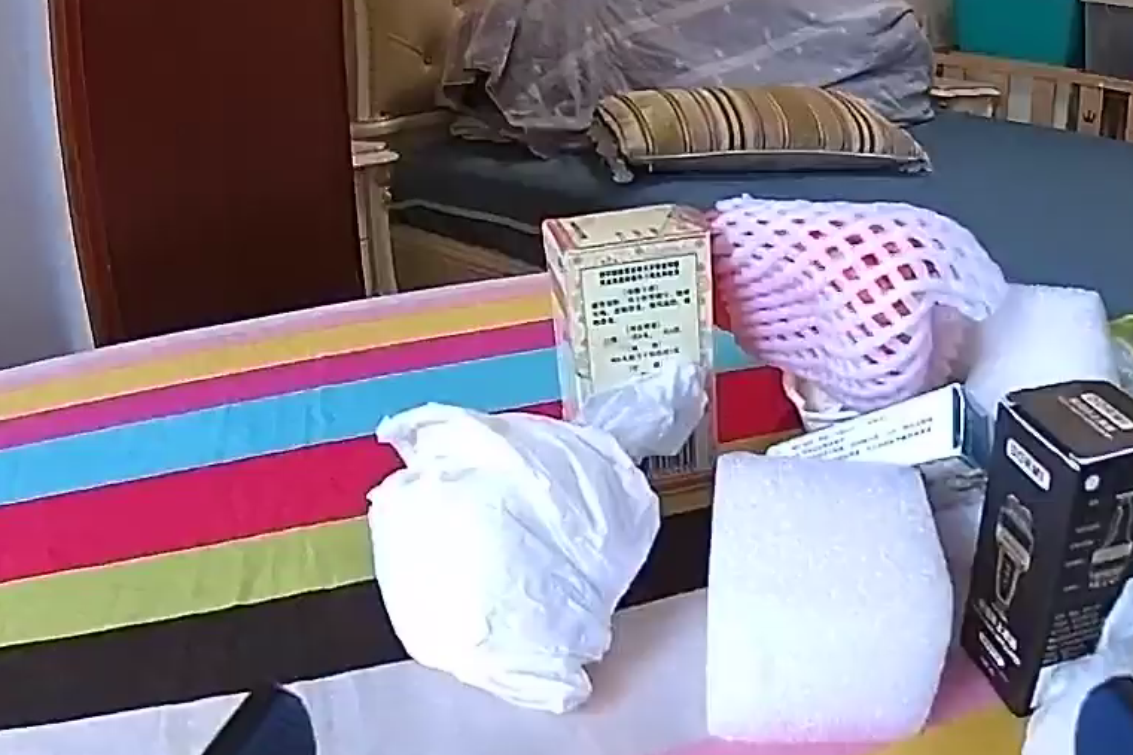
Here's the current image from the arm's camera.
Is the pixel column number of the white foam block @ (x=828, y=574) lower than that of the image's centre column? no
To blur out the black box @ (x=1084, y=466) for privacy, which half of the image can stay sharp, right or left? left
Is the small printed box @ (x=935, y=432) closest to the right or left edge of the photo? right
Would the left arm have the shorter reach to the white foam block @ (x=828, y=574), if arms stood at the photo's left and right edges? no
